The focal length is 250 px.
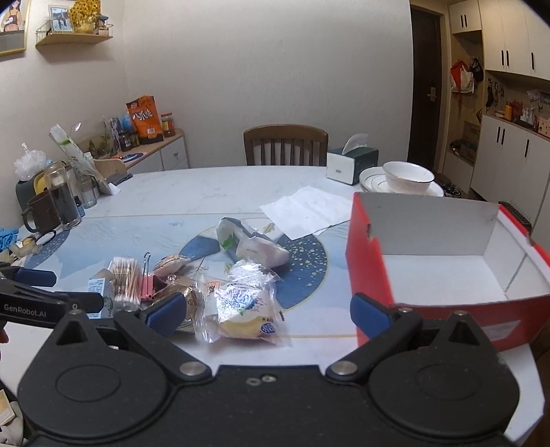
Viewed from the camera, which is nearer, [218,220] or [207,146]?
[218,220]

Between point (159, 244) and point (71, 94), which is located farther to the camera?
point (71, 94)

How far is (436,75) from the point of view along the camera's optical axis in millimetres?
2118

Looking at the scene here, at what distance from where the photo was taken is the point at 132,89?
119.4 centimetres

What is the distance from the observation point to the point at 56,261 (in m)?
0.414

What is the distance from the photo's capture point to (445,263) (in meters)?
0.353

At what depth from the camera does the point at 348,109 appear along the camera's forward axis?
47.38 inches

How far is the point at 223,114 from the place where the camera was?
4.204 feet

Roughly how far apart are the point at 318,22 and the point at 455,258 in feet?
4.133

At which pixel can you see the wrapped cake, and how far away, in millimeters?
[240,305], 262 millimeters

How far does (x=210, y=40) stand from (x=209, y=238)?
1.194 meters

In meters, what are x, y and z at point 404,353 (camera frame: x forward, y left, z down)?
(0.058, -0.037, 0.032)

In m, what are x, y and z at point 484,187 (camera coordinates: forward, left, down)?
(1.784, -2.070, -0.460)

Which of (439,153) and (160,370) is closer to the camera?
(160,370)

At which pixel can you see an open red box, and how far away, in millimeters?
(447, 261), 358 millimeters

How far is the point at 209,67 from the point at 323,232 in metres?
1.190

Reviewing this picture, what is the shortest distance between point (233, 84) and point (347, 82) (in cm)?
59.5

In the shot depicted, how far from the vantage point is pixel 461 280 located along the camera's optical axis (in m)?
0.316

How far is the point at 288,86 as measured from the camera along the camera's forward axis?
1168mm
